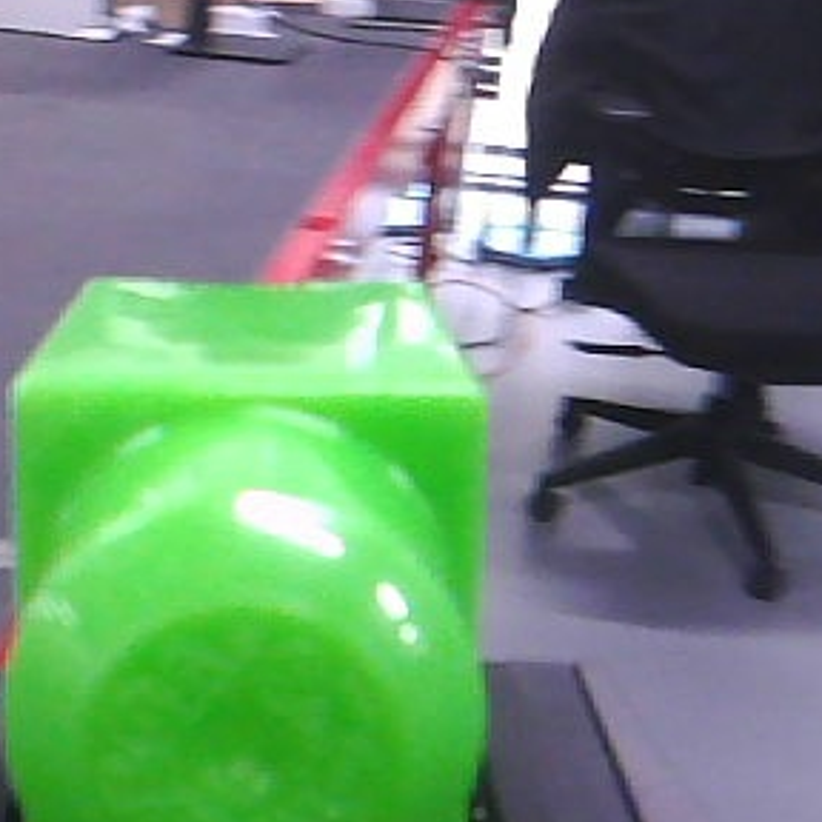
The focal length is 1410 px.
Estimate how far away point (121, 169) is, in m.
1.40
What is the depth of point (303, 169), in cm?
143.9
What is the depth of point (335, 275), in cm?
122.5
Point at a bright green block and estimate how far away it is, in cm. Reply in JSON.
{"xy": [244, 677], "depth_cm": 8.4}
